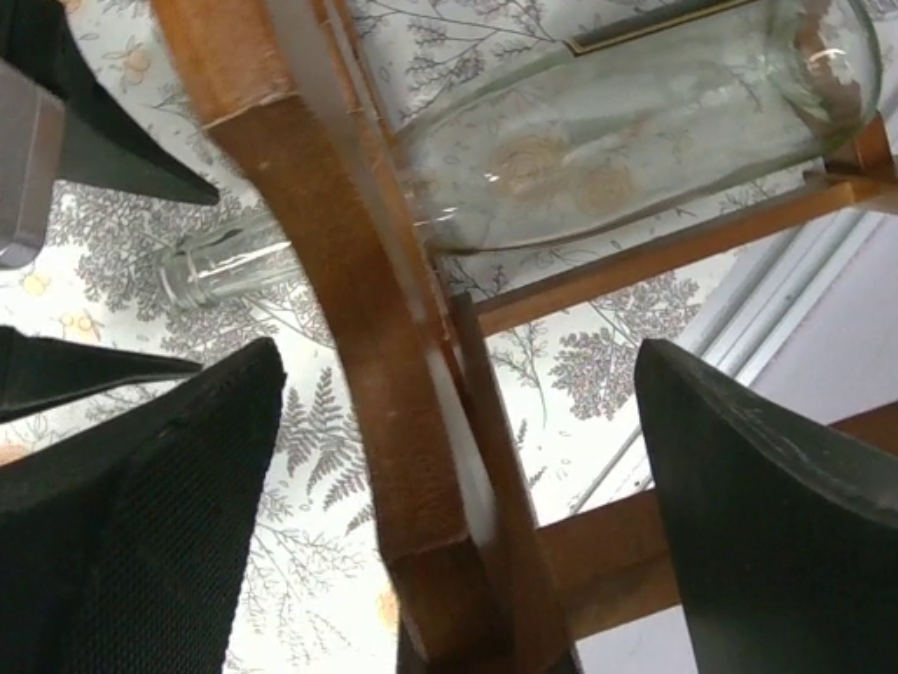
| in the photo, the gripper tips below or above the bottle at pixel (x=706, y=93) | below |
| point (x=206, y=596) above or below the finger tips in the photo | below |
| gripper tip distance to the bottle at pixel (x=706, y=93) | 21.1 cm |
